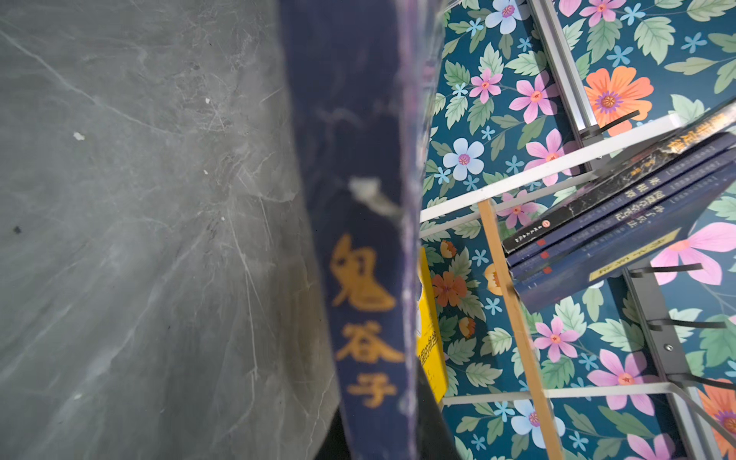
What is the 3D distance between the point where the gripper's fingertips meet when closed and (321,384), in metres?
0.224

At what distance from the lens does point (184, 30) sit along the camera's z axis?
0.240 metres

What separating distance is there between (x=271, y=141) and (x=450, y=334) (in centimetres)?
49.3

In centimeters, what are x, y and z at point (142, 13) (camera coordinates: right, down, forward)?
(-19.7, -15.8, 21.0)

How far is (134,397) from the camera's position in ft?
0.495

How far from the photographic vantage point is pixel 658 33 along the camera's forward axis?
0.445m

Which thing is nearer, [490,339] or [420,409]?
[420,409]

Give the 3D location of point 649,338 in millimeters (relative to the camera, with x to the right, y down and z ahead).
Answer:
(425, 176, 415)

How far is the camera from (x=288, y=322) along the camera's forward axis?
0.260 m

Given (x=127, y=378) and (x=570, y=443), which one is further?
(x=570, y=443)

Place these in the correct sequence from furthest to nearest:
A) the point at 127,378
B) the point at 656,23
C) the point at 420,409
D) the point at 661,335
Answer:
the point at 656,23
the point at 661,335
the point at 127,378
the point at 420,409

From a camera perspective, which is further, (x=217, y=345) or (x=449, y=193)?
(x=449, y=193)

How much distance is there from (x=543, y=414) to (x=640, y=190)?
202mm

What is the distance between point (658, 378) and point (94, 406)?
0.684 metres

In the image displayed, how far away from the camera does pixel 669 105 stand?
434mm

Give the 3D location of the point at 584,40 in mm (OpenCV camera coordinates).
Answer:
(376, -322, 489)

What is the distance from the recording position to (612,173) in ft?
0.776

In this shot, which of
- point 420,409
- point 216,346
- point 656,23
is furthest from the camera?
point 656,23

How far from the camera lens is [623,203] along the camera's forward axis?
217 mm

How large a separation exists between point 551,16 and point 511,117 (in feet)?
0.590

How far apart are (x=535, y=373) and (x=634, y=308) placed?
35.1cm

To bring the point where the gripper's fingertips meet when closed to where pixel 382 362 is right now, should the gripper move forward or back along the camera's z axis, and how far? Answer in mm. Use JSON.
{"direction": "back", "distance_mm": 47}

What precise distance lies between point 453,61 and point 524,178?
47.2 centimetres

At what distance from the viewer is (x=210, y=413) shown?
0.596ft

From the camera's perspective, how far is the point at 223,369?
0.196m

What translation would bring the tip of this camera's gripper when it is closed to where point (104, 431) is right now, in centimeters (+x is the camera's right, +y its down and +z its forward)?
(-14.8, 5.3, 4.3)

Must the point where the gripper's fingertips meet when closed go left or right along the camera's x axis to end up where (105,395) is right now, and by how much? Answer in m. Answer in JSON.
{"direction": "left", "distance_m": 0.151}
